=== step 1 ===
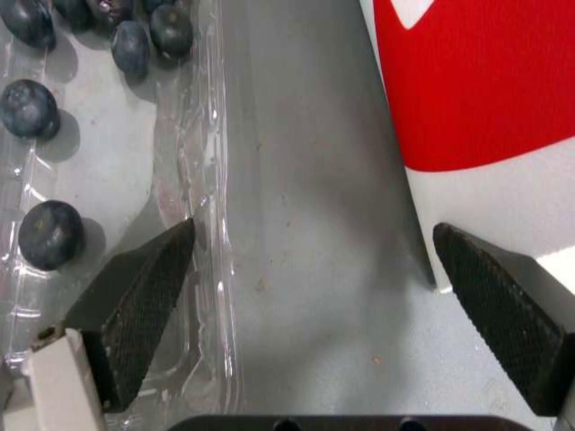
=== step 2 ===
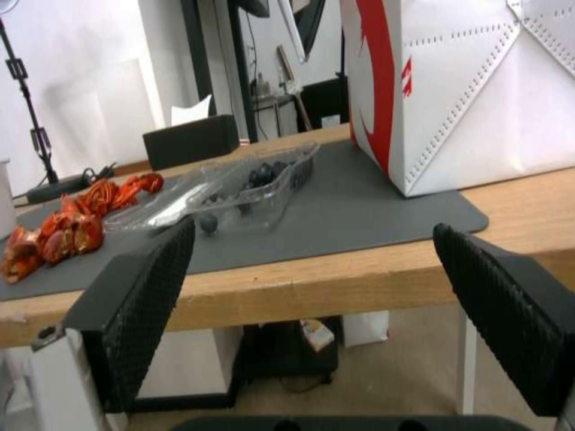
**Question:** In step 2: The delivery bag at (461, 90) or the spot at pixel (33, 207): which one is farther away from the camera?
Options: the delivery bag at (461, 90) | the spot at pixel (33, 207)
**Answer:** the spot at pixel (33, 207)

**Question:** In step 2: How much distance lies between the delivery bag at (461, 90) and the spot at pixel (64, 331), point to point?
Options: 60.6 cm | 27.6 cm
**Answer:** 27.6 cm

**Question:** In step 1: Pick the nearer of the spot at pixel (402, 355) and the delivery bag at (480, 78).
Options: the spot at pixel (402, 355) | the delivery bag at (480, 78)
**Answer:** the delivery bag at (480, 78)

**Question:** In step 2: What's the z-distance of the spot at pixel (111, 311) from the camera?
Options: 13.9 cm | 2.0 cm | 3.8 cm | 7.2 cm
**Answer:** 7.2 cm

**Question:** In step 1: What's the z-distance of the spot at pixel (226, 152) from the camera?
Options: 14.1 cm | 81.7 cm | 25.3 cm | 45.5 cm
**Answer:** 14.1 cm

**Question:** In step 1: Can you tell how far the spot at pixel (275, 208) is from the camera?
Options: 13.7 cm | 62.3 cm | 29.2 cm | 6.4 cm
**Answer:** 13.7 cm

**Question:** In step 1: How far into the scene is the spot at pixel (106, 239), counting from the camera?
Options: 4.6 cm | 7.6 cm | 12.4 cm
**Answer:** 12.4 cm

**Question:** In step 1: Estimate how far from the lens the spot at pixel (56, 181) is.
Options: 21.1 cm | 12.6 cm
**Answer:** 12.6 cm

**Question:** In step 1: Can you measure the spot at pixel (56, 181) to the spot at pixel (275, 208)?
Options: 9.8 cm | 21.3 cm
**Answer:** 9.8 cm

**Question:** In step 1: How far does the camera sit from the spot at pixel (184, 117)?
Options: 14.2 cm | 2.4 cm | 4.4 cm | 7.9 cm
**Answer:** 14.2 cm

